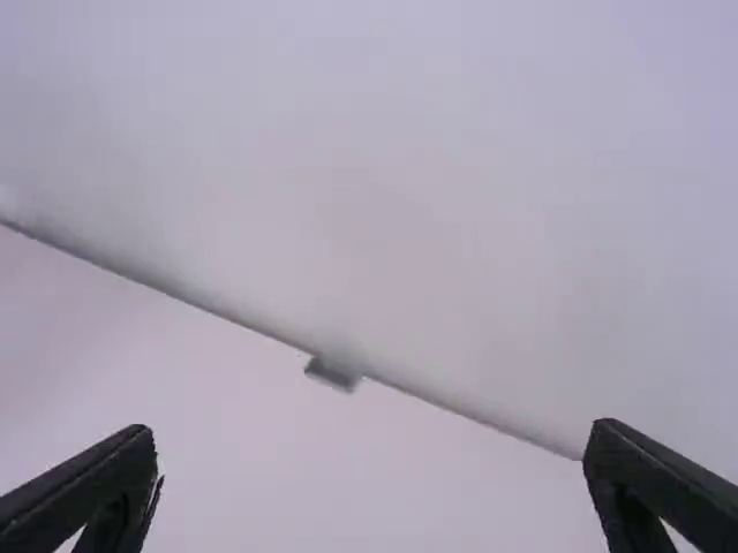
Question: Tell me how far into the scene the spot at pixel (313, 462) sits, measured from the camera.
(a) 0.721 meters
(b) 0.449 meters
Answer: b

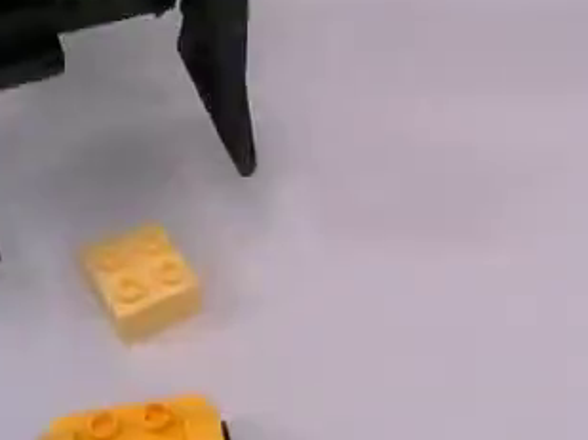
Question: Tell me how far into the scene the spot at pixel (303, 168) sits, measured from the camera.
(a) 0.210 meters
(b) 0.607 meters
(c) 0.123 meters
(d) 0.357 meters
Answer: d

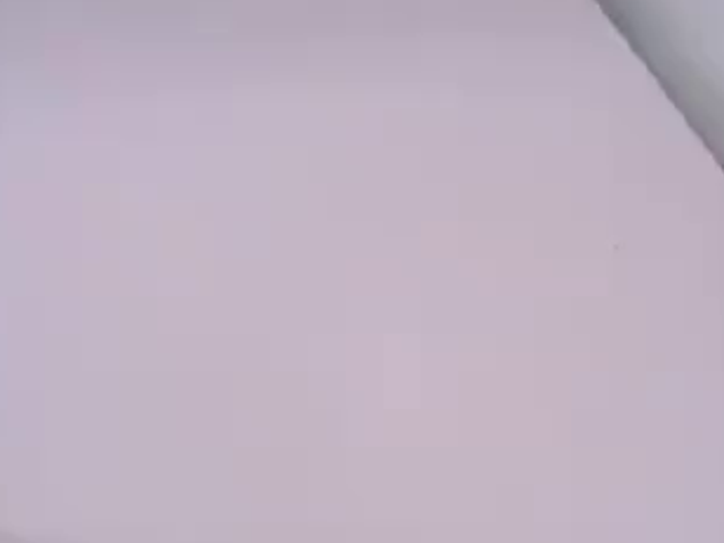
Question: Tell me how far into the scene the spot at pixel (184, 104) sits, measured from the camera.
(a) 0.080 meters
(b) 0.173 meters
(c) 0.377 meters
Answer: c

